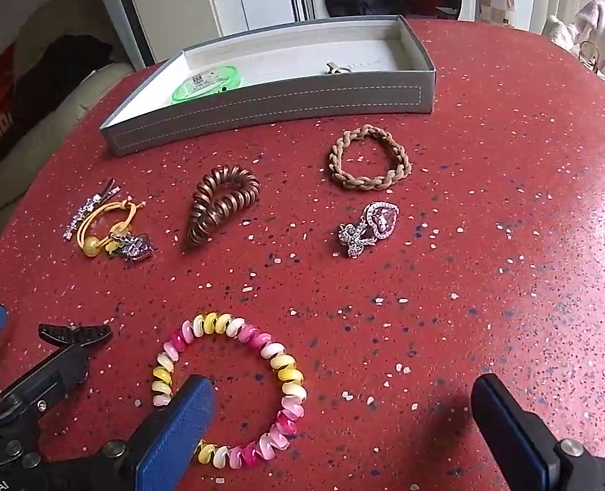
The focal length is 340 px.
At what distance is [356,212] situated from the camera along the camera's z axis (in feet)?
0.582

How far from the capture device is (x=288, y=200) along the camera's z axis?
0.193 m

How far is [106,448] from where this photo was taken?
0.063m

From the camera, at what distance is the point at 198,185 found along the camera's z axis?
0.193 m

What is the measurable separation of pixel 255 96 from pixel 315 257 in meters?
0.146

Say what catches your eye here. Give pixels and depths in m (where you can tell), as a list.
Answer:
- braided bracelet [369,157]
- table [594,269]: 0.125 m
- pink-yellow coil bracelet [231,383]
- heart brooch [371,228]: 0.156 m
- grey tray [269,103]: 0.239 m

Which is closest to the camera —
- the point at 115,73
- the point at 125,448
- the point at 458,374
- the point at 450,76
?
the point at 125,448

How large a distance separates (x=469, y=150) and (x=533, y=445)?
0.615 feet

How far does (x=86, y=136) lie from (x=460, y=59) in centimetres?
47.5

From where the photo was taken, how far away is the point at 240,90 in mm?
231

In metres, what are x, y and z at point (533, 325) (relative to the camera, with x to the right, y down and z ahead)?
(0.100, 0.033, 0.117)

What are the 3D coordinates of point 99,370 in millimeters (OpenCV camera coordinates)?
(-112, 62, 147)

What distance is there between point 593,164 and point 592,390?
17.4 cm

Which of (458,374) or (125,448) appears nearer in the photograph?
(125,448)

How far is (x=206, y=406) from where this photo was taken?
0.338 feet

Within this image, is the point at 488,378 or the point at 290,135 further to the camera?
the point at 290,135

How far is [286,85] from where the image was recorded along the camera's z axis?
225mm

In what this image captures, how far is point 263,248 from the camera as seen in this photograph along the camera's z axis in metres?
0.174
